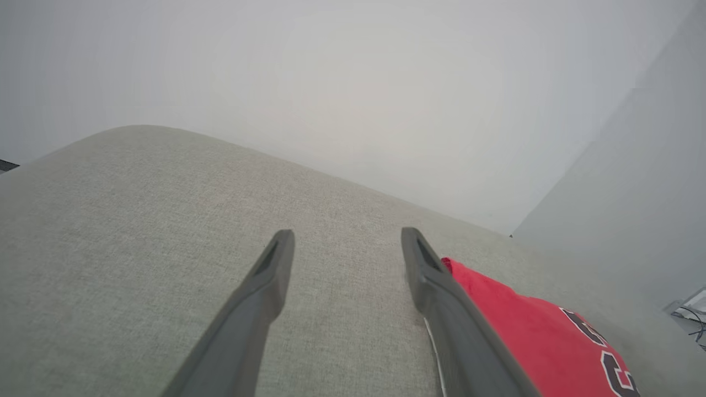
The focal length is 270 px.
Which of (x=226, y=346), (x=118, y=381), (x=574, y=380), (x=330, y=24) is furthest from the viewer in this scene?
(x=330, y=24)

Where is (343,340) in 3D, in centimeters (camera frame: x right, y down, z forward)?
(-0.7, 11.2, 20.0)

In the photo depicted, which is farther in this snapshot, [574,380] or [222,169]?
[222,169]

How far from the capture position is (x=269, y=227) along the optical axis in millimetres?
270

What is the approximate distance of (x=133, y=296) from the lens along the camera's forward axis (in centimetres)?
17.6

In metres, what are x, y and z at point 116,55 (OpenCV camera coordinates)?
(-0.478, -0.272, 0.519)

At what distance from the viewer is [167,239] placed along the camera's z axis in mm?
220

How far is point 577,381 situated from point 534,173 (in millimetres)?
571

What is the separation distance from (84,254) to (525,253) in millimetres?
523

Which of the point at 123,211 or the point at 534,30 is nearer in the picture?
the point at 123,211

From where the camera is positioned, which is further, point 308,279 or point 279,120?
point 279,120

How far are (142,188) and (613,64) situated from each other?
0.837 metres

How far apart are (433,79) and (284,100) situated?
312mm

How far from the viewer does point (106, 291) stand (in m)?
0.172

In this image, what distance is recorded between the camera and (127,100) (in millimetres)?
564

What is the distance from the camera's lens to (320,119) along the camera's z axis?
1.944 feet

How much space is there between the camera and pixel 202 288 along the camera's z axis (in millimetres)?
196

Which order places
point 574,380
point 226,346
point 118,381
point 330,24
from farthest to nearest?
point 330,24, point 574,380, point 118,381, point 226,346

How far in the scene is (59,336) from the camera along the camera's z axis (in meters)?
0.144

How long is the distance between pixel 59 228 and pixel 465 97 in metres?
0.637

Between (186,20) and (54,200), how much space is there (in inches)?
17.02

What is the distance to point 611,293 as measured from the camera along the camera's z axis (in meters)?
0.423

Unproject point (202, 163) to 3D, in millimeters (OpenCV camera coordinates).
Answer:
(-188, -34, 334)
